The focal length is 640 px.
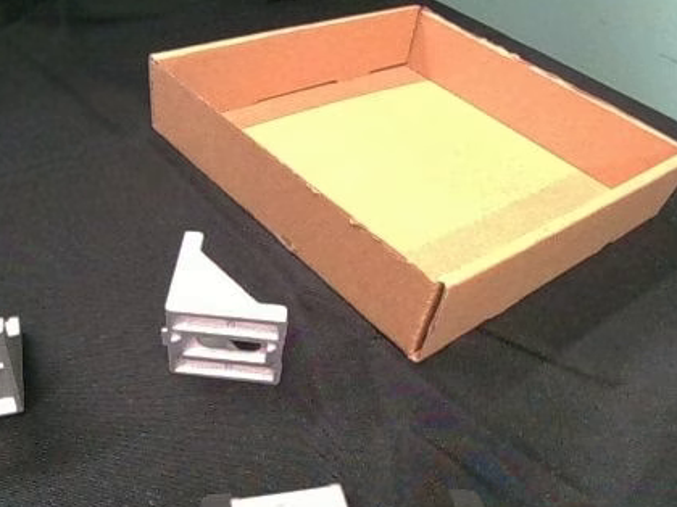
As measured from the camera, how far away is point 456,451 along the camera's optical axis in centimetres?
22.2

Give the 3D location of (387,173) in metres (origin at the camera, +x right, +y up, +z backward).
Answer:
(0.026, 0.042, -0.344)

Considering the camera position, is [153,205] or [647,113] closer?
[153,205]

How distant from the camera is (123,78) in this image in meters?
0.38

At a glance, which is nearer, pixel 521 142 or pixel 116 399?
pixel 116 399

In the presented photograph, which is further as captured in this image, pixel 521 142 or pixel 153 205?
pixel 521 142

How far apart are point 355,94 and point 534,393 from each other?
233 millimetres

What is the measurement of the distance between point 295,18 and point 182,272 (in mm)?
337

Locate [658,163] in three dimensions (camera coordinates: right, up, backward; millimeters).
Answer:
(170, 48, -354)

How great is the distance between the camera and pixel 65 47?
1.302 feet

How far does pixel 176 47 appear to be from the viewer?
42.2 centimetres

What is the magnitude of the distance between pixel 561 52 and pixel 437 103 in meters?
0.46

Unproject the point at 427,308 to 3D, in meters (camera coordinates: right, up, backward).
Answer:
(0.032, -0.020, -0.231)

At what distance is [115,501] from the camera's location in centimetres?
18.5

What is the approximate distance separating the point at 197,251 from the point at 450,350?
0.11 m

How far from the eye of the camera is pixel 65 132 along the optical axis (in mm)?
326

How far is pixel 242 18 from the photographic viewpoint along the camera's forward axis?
47.8 centimetres

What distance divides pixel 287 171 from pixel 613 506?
0.17 m

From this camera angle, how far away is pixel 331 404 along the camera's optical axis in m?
0.23

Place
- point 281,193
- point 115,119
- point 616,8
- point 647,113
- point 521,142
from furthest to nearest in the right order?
1. point 616,8
2. point 647,113
3. point 521,142
4. point 115,119
5. point 281,193

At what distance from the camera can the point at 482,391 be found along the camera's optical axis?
244 millimetres

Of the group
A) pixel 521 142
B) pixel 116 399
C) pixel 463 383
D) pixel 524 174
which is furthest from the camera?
pixel 521 142

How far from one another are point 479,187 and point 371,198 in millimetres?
66
